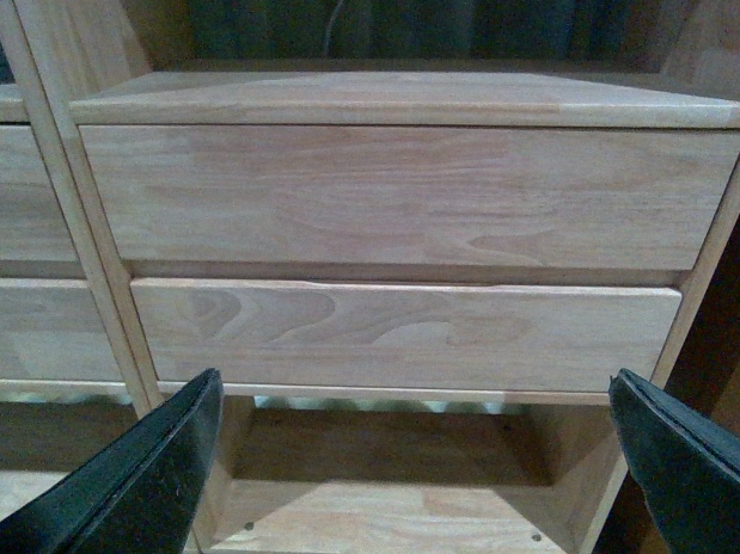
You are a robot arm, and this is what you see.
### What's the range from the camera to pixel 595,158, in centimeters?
38.2 centimeters

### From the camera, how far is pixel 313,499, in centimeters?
83.2 centimeters

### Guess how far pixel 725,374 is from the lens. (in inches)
22.5 inches

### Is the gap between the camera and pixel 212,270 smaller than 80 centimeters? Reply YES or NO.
YES

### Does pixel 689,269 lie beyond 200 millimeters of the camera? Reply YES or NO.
YES

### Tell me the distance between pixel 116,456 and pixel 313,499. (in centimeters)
84.5 centimeters

